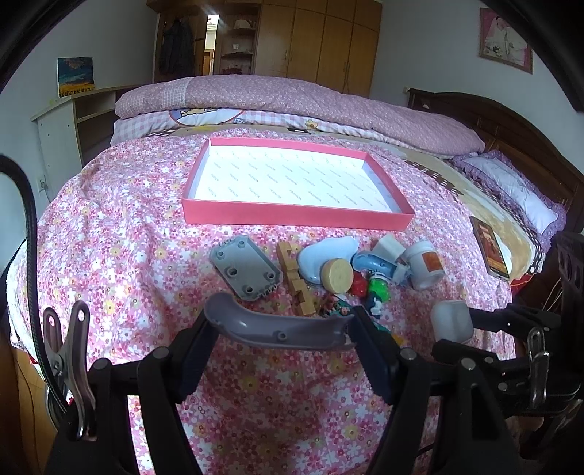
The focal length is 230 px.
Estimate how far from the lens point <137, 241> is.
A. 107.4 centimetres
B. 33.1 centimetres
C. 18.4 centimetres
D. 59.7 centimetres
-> C
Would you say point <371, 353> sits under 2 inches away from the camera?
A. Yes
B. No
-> B
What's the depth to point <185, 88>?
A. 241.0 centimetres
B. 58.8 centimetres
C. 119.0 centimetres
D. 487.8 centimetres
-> B
